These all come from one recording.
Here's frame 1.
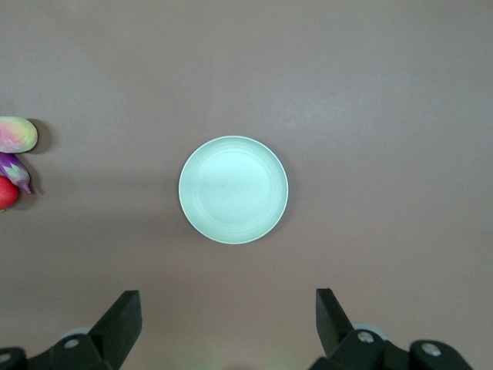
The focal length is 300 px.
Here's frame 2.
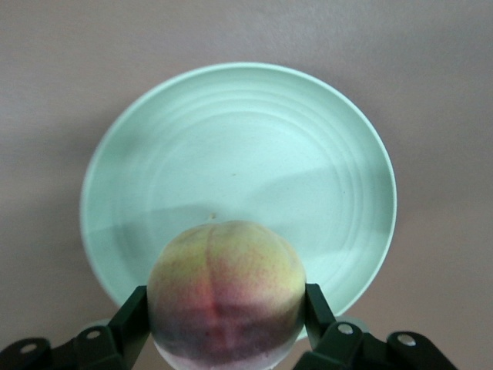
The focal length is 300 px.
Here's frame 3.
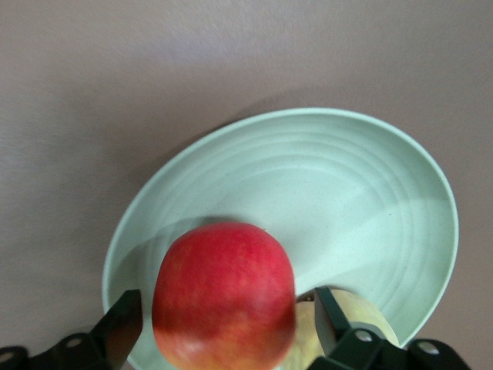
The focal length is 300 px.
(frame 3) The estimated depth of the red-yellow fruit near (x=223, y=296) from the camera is 117 mm.
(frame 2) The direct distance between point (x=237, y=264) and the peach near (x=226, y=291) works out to 14 mm.
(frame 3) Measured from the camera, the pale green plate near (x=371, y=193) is 188 mm away.
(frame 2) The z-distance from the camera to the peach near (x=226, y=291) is 135 mm.
